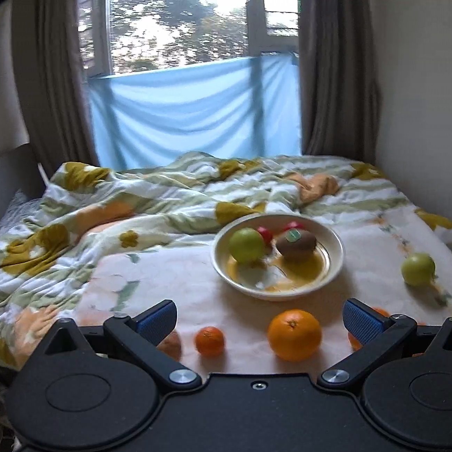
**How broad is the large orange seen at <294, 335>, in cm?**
5.6

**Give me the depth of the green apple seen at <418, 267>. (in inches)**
12.5

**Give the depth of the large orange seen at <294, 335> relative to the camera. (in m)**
0.248

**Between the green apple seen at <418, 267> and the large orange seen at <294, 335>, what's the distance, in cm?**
21.1

